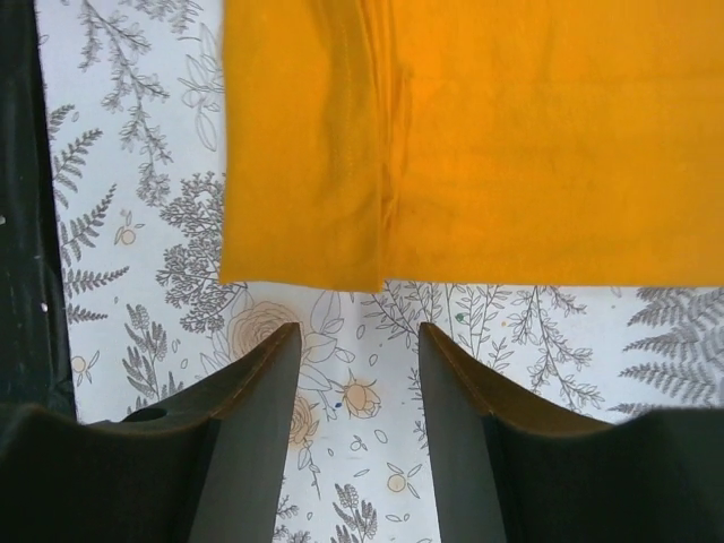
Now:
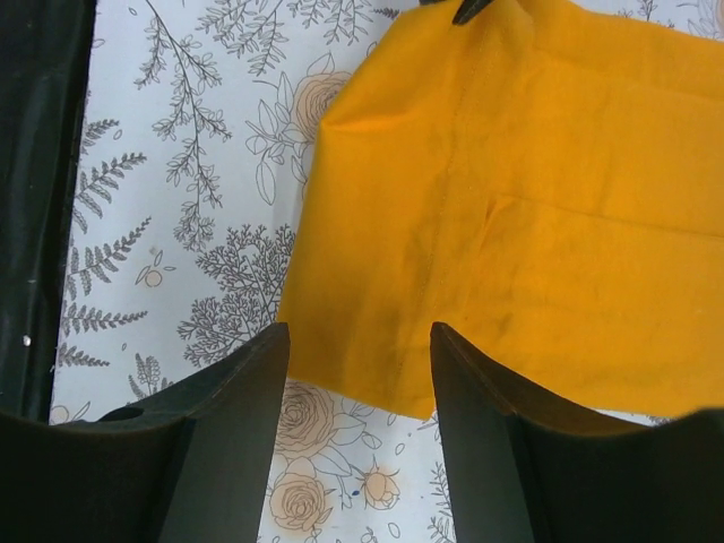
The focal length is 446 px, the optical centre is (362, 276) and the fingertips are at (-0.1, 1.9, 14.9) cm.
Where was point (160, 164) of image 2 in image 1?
[114, 135]
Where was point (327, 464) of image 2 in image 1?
[307, 381]
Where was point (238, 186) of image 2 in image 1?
[182, 140]
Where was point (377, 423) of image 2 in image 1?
[347, 338]
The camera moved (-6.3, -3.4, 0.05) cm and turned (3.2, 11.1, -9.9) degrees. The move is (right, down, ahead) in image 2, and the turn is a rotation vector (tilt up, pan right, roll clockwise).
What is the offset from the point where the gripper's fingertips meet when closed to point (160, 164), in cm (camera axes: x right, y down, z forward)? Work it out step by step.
In image 1: (114, 135)
Lens distortion: small
Without the rotation = (114, 135) rotated by (-3.2, -11.1, 9.9) degrees = (24, 92)
Disparity in x = 24 − 160 = -136 px
Pixels from centre = 24 − 362 = -338 px
Depth = (focal length × move right − pixels from centre × move ahead) ÷ disparity = (446 × (-6.3) − (-338) × 0.05) ÷ (-136) = (-2809.8 − (-16.9)) ÷ (-136) = -2792.9 ÷ (-136) = 20.5 cm
Right of the camera = (x − centre x) × depth ÷ focal length = (160 − 362) × 20.5 ÷ 446 = -9.3 cm
Down from the camera = (y − centre y) × depth ÷ focal length = (164 − 276) × 20.5 ÷ 446 = -5.1 cm
From the fingertips = (right, down, depth) − fingertips = (-9.3, -5.1, 20.5) − (-0.1, 1.9, 14.9) = (-9.2, -7.0, 5.6) cm
Between the fingers? no
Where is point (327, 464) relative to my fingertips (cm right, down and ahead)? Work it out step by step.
In image 1: (307, 381)
Lens distortion: small
Without the rotation = (307, 381) rotated by (-3.2, -11.1, 9.9) degrees = (194, 394)
Disparity in x = 194 − 327 = -133 px
Pixels from centre = 194 − 362 = -168 px
Depth = (focal length × move right − pixels from centre × move ahead) ÷ disparity = (446 × (-6.3) − (-168) × 0.05) ÷ (-133) = (-2809.8 − (-8.4)) ÷ (-133) = -2801.4 ÷ (-133) = 21.1 cm
Right of the camera = (x − centre x) × depth ÷ focal length = (327 − 362) × 21.1 ÷ 446 = -1.7 cm
Down from the camera = (y − centre y) × depth ÷ focal length = (464 − 276) × 21.1 ÷ 446 = 8.9 cm
From the fingertips = (right, down, depth) − fingertips = (-1.7, 8.9, 21.1) − (-0.1, 1.9, 14.9) = (-1.6, 7.0, 6.2) cm
Between the fingers? no
